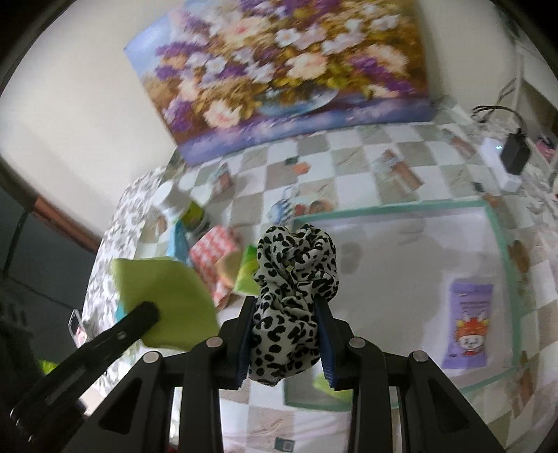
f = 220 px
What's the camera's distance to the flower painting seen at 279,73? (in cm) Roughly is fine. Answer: In this image, the depth of the flower painting seen at 279,73 is roughly 31 centimetres.
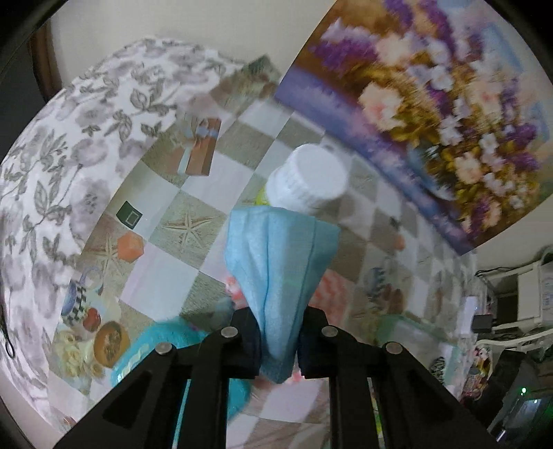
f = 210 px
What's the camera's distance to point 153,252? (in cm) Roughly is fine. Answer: In this image, the depth of point 153,252 is roughly 19 centimetres.
